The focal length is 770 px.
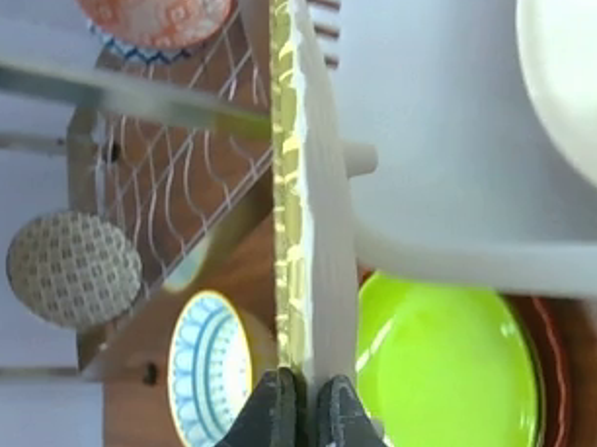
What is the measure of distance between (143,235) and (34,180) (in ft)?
0.686

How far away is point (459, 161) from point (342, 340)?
0.190 metres

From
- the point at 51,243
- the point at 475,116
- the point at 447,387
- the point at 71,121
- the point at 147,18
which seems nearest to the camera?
the point at 475,116

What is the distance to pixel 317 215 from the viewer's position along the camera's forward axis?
0.460 ft

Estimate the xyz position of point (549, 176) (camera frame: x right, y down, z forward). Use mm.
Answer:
(106, -19, 324)

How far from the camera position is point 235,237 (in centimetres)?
52.3

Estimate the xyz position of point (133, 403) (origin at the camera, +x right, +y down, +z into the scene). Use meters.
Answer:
(-0.167, 0.182, 0.768)

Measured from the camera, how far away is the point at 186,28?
23.45 inches

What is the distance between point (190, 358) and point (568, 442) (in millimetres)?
313

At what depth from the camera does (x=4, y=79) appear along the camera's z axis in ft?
1.162

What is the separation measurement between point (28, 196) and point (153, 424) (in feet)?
0.943

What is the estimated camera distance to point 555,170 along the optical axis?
1.065 ft

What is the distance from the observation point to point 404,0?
33.5 cm

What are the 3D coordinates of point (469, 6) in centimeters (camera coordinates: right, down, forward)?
(7.6, -9.6, 34.9)

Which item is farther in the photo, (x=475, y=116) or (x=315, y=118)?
(x=475, y=116)

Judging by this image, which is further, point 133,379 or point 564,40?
point 133,379

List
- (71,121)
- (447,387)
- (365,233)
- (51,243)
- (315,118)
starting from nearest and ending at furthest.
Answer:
(315,118)
(365,233)
(447,387)
(51,243)
(71,121)

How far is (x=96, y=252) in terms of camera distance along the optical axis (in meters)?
0.710

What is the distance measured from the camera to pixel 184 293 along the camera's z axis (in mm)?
589

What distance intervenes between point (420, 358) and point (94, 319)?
0.349 metres

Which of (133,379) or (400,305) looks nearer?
(400,305)

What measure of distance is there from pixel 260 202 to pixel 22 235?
0.284 m

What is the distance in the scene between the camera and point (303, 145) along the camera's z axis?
140 millimetres
